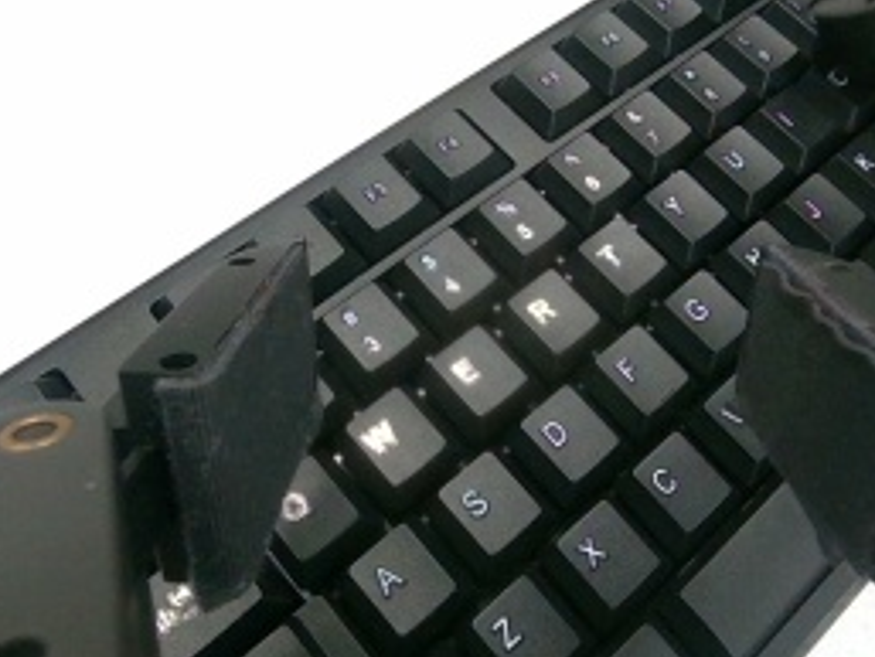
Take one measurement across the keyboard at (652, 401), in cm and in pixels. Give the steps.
True size ≈ 12.8 cm
Edge pixels: (454, 90), (807, 644)
Apparent size = √((807 − 454)² + (644 − 90)²) = 657 px
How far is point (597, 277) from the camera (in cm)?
14.3
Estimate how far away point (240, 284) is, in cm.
9.1
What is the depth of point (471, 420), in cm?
13.0
